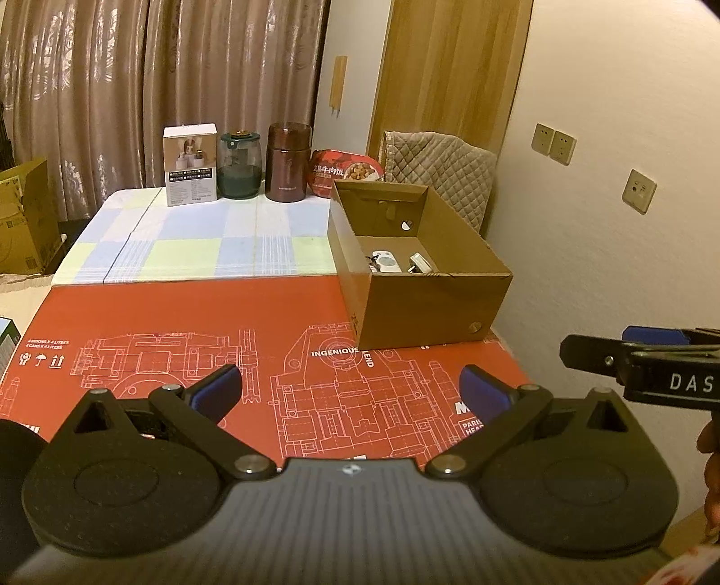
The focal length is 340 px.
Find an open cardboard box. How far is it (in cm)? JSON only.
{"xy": [432, 311], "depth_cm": 44.5}
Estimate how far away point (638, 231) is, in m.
0.613
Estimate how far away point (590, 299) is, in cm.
78.3
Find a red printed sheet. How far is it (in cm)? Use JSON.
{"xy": [180, 324], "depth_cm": 45.4}
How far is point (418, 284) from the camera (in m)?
0.411
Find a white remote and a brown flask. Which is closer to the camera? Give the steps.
White remote: at (386, 261), depth ≈ 63.6 cm
Brown flask: at (288, 162), depth ≈ 77.9 cm
Compare the depths: 63.6 < 77.9
Closer: white remote
